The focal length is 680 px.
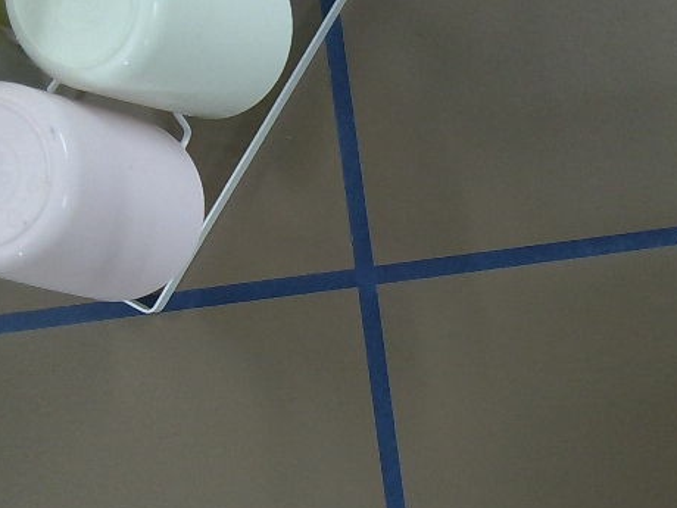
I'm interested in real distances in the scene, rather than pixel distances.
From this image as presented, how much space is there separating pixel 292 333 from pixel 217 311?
4.1cm

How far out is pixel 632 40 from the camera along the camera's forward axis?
37.0 centimetres

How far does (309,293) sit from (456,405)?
0.098 meters

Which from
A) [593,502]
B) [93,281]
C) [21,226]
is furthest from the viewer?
[593,502]

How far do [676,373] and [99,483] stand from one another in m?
0.310

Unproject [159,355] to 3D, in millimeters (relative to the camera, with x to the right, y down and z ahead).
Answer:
(-94, 53, 361)

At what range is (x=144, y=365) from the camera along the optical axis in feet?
1.184

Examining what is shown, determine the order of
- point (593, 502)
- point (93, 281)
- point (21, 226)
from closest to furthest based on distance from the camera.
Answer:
point (21, 226), point (93, 281), point (593, 502)

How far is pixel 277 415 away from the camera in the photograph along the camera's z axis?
0.358 meters

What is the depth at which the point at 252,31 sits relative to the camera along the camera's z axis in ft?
0.840

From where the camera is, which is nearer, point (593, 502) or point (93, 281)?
point (93, 281)

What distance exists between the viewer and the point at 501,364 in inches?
14.10

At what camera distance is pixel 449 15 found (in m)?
0.373

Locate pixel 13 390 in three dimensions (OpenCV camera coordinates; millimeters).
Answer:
(-169, 71, 361)

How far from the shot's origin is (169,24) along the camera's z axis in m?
0.219

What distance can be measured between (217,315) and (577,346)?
0.192m

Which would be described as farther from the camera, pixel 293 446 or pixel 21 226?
pixel 293 446

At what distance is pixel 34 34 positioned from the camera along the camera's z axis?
0.222m

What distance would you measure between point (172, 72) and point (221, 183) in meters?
0.136

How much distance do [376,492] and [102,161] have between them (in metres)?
0.225

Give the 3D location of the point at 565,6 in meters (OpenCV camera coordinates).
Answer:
(0.123, -0.134, 0.372)

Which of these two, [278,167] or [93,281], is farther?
[278,167]

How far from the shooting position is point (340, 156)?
0.368 metres
